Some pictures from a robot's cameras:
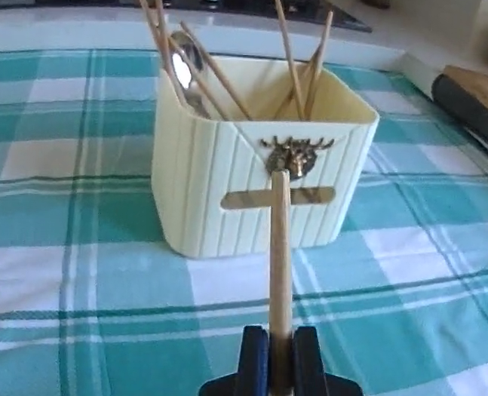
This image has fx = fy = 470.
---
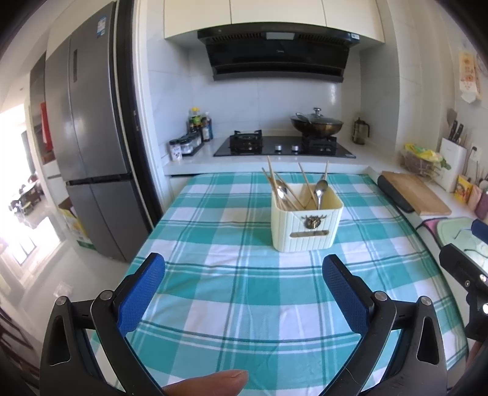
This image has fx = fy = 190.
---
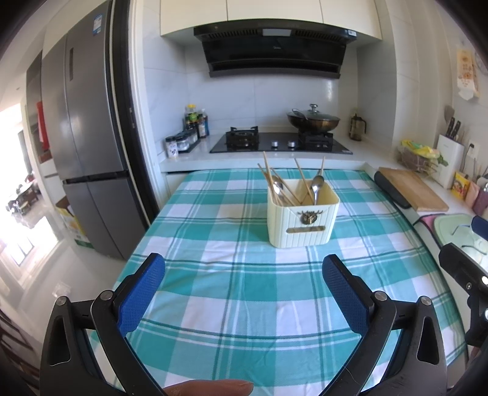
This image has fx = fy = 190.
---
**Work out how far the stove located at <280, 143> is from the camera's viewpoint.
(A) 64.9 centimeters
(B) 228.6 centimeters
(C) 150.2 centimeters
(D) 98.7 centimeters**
D

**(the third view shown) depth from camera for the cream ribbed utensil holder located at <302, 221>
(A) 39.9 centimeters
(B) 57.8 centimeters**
A

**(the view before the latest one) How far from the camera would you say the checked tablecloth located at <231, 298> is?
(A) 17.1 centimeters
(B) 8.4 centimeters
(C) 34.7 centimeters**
C

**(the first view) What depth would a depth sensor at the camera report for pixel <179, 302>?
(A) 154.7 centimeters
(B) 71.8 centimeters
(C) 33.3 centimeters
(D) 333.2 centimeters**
C

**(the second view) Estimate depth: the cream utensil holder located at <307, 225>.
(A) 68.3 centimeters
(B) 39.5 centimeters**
B

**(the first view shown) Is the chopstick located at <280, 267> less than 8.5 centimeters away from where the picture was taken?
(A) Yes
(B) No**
B

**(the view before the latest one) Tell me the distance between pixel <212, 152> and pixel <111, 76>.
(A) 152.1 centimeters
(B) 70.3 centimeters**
B

